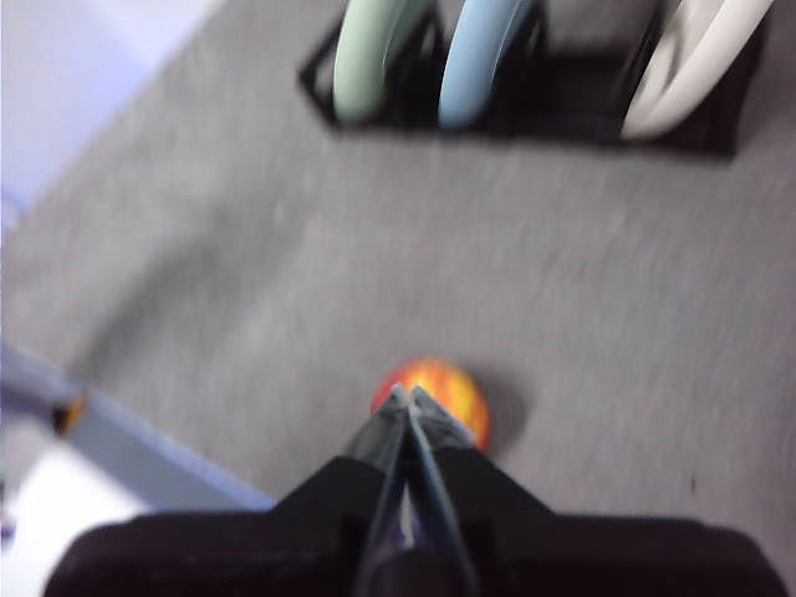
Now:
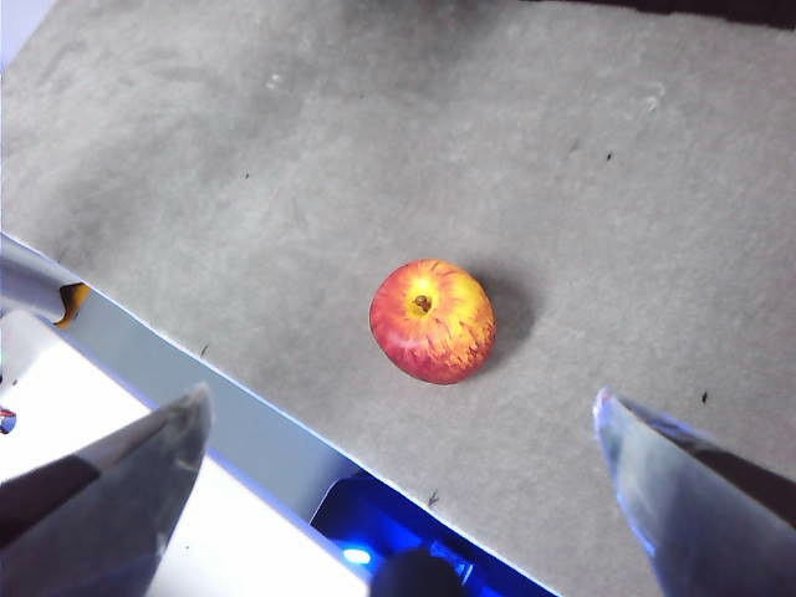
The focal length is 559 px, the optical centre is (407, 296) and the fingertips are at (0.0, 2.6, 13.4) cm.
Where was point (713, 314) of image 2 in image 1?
[691, 401]
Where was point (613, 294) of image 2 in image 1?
[599, 387]
